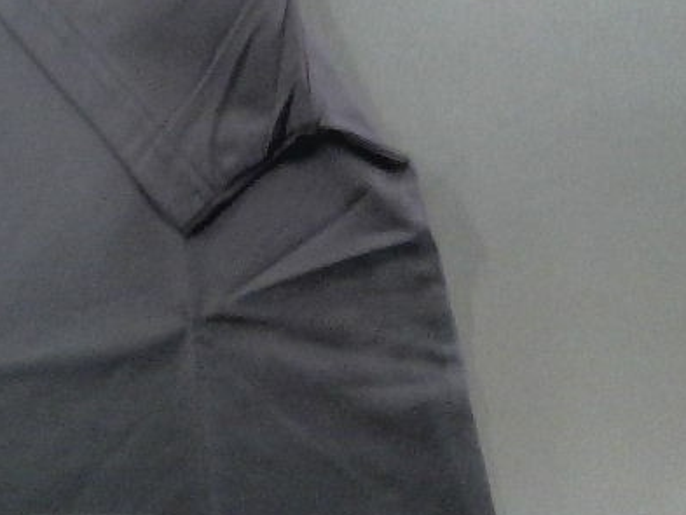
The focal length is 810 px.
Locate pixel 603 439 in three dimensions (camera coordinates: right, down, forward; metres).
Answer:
(0.094, 0.066, 0.307)

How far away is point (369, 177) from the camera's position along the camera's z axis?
0.31m

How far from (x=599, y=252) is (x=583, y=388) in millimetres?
50

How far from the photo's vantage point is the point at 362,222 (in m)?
0.31

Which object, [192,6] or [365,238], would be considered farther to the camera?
[192,6]

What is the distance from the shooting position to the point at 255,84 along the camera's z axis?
1.060 ft

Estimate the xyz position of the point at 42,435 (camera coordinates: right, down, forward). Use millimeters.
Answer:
(-124, 74, 329)

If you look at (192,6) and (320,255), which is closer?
(320,255)

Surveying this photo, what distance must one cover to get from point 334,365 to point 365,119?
0.10 m

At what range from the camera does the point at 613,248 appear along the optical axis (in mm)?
306

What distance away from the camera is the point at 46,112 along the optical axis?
1.140 feet

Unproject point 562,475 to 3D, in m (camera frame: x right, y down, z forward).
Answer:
(0.080, 0.080, 0.308)

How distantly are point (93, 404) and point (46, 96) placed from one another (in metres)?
0.14

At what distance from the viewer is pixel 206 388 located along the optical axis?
0.31 meters

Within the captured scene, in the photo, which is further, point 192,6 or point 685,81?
point 192,6

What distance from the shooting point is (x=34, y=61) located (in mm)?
350

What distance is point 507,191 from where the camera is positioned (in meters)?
0.31

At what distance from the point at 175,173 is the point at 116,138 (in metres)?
0.03

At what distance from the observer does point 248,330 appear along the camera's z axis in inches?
12.13

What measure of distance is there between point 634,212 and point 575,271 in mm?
30

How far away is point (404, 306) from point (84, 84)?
0.17 metres
